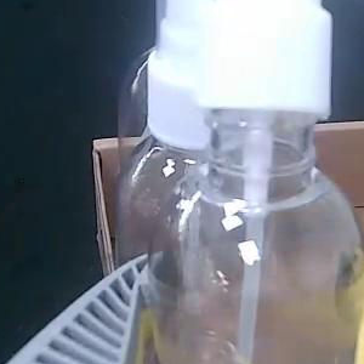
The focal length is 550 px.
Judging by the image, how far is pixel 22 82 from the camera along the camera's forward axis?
286 millimetres

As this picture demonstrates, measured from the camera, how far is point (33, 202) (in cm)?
23.5

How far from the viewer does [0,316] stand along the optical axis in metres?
0.201

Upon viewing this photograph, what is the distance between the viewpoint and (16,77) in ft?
0.946

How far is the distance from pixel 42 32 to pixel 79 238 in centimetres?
14.6

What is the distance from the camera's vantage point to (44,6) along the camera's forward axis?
0.338 metres

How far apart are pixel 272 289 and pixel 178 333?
0.82 inches

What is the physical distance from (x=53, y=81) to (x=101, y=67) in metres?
0.028

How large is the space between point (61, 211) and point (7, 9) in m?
0.157

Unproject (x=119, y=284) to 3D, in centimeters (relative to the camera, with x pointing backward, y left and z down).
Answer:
(-11.2, 1.2, 2.0)

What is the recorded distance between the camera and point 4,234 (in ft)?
0.732

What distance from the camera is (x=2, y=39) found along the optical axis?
0.309 m

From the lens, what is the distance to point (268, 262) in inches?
3.74

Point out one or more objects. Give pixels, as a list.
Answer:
- capped bottle (251, 282)

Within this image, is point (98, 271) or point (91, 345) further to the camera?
point (98, 271)

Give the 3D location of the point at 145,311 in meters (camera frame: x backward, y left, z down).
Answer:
(-0.109, 0.007, 0.025)
